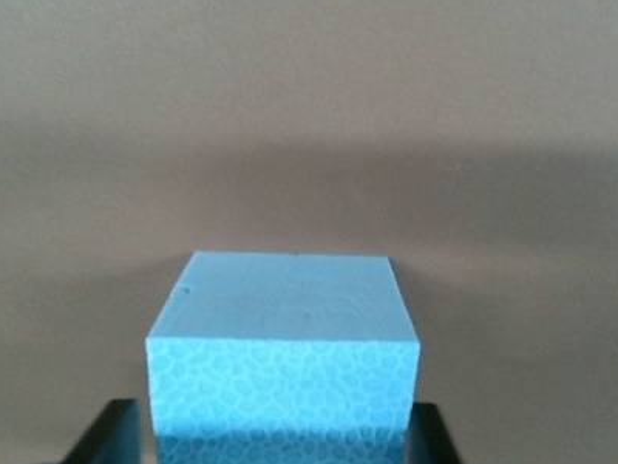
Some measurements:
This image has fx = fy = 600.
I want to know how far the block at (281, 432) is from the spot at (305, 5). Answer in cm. Roughly 11.5 centimetres.
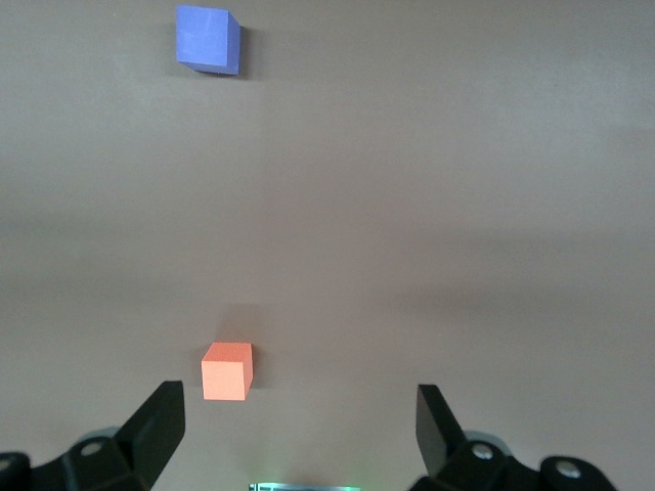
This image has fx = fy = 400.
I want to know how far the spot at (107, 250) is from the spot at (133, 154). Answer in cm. Roughly 14.7 centimetres.
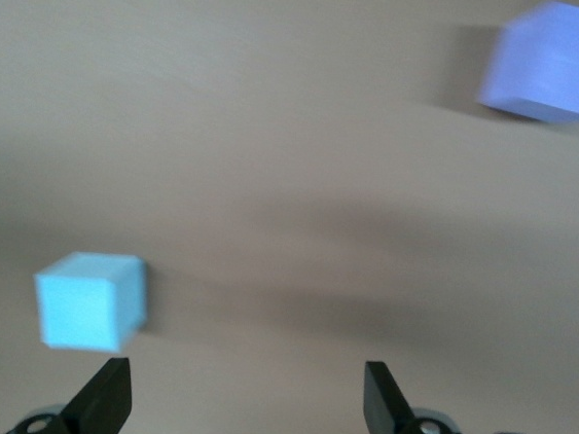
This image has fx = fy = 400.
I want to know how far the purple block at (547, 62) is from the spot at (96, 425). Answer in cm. Roughly 31.7 centimetres.
